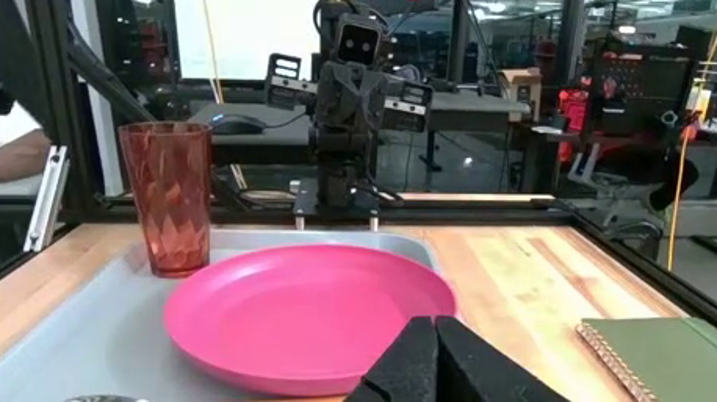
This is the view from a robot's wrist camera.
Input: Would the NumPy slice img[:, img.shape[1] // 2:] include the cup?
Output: No
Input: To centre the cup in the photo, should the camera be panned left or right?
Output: Left
